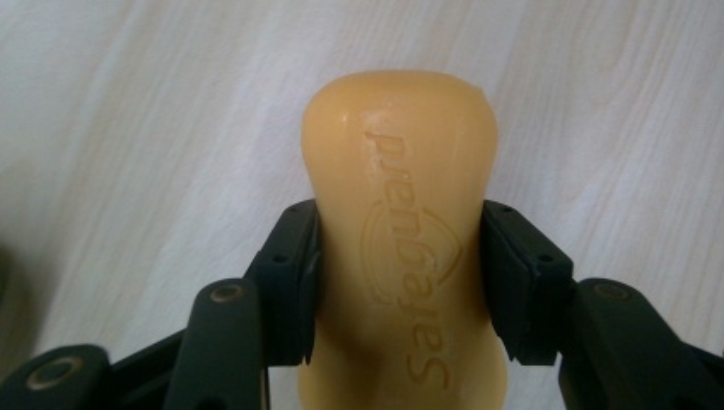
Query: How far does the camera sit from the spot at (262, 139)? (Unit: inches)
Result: ~4.8 in
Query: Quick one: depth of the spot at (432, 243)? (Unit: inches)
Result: ~2.9 in
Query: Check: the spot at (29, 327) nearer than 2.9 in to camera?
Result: no
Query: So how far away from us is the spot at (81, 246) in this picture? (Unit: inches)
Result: ~4.5 in
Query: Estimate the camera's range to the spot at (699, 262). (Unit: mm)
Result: ~133 mm
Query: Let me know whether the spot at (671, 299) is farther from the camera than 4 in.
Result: yes
